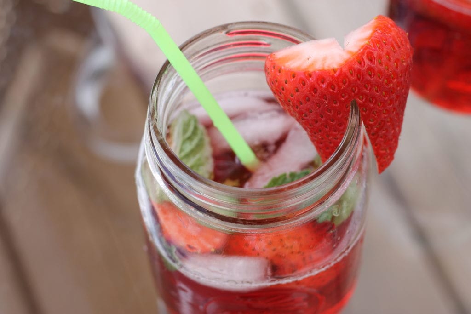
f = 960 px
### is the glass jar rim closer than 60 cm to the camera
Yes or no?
Yes

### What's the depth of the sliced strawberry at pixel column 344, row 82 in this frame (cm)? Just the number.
30.2

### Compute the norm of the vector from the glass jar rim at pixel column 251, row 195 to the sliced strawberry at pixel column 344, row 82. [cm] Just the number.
4.7

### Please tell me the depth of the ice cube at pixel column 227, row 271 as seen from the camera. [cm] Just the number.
32.2

